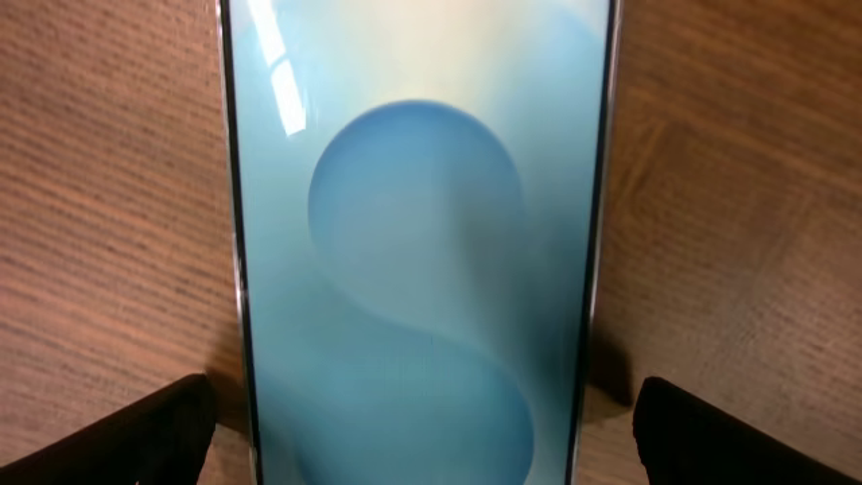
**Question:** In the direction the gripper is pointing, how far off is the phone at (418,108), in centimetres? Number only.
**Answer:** 1.4

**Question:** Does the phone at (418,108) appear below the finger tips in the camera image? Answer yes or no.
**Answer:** No.

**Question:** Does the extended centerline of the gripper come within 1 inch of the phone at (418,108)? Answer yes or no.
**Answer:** No.

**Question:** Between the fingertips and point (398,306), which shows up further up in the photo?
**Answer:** Point (398,306).

